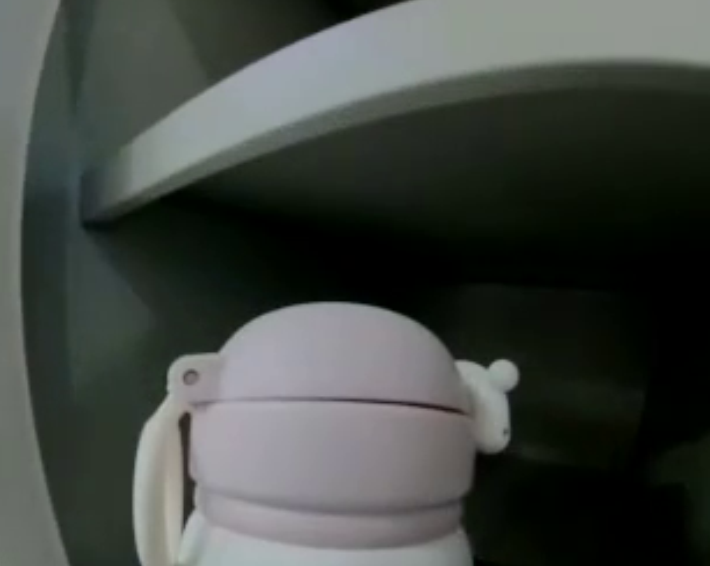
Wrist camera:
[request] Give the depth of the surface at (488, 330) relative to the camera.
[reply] It's about 37.3cm away.
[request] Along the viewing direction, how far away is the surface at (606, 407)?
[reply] Close to 31.0cm.
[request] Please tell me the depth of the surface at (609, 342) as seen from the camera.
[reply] It's about 32.1cm away.
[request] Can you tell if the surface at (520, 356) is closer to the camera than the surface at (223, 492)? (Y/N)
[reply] N
